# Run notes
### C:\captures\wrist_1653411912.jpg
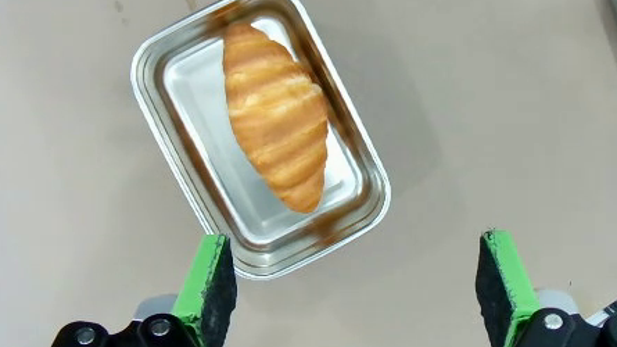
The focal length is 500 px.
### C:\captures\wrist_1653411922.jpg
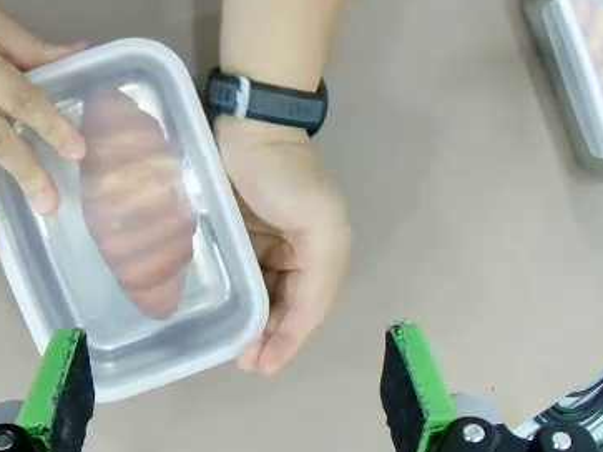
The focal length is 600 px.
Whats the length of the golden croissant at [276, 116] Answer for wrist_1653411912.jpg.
4.8 inches
